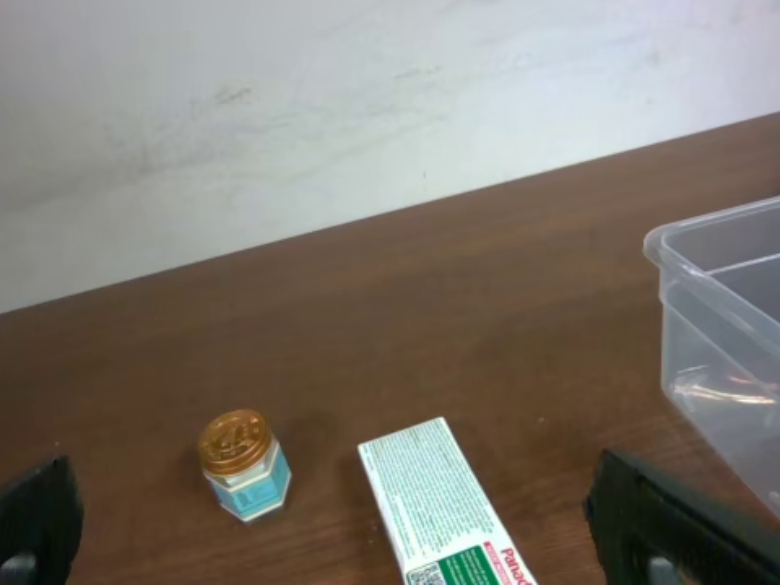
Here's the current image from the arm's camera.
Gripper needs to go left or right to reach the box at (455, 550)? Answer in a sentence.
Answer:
It's right for the box at (455, 550).
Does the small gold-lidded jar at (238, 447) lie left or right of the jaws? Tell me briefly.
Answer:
Looks like left.
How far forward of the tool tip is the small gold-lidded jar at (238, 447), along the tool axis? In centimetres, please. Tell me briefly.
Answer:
14.5 centimetres forward.
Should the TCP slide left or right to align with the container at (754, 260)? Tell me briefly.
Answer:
Right.
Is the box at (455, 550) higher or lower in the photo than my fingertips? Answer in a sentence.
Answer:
The box at (455, 550) is lower in the photo.
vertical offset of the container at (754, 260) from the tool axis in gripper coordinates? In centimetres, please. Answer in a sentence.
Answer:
The gripper should go 3.6 centimetres down.
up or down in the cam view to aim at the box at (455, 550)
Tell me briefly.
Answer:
Direction: down.
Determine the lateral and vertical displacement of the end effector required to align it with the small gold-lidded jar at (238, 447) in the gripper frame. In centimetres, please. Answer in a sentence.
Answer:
Shift 5.3 centimetres left and 12.5 centimetres down.
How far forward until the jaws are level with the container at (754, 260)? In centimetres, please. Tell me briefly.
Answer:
Still 19.0 centimetres.
